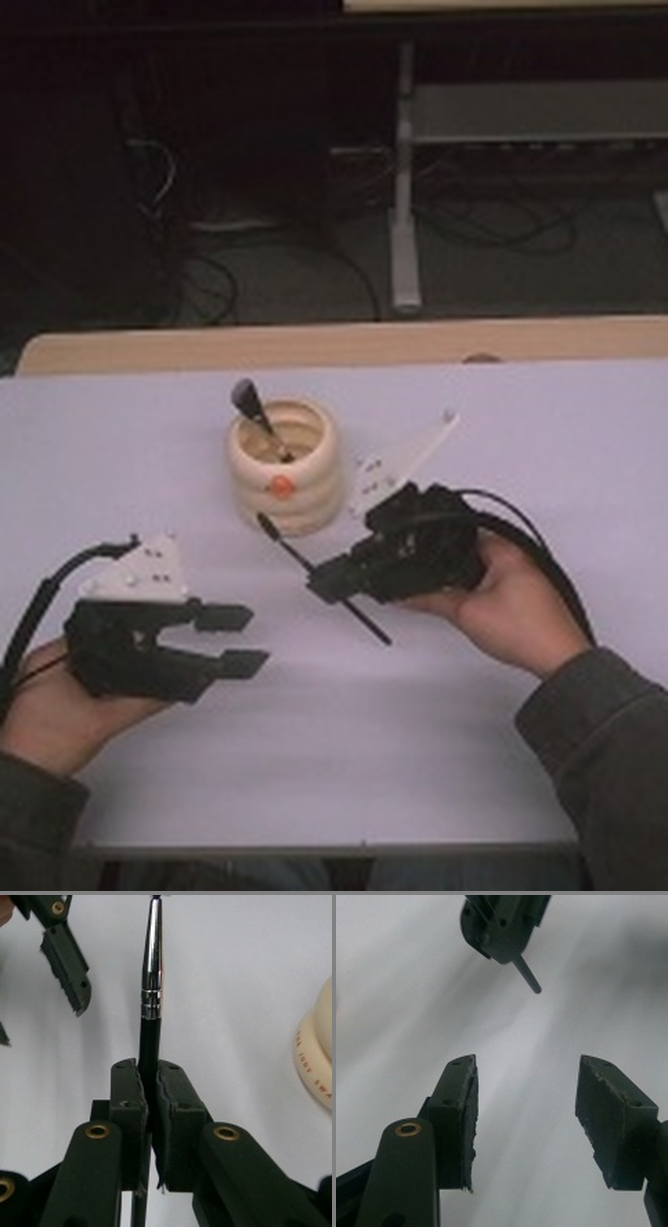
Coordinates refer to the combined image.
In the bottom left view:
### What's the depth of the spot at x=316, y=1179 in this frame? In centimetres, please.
It's roughly 18.7 centimetres from the lens.

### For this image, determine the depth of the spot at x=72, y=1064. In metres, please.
I'd estimate 0.223 metres.

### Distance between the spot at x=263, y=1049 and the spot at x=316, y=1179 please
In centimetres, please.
That's roughly 9.1 centimetres.

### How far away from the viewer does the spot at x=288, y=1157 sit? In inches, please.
The spot at x=288, y=1157 sits about 7.6 inches away.

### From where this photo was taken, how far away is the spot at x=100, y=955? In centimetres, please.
Maybe 28.9 centimetres.

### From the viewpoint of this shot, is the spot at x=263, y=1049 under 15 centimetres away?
no

